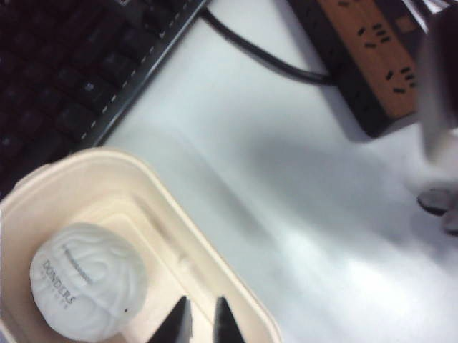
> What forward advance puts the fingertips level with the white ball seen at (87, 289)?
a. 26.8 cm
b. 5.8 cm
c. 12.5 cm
b
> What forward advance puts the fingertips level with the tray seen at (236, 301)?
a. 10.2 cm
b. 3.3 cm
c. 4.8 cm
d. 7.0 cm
d
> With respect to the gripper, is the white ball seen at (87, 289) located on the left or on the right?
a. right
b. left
b
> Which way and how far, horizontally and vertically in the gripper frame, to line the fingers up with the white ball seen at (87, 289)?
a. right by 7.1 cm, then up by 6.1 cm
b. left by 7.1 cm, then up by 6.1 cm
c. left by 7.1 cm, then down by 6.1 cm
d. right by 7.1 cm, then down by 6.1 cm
c
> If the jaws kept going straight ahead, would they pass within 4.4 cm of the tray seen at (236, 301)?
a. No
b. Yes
a
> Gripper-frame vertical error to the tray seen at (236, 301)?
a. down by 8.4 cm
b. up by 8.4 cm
a
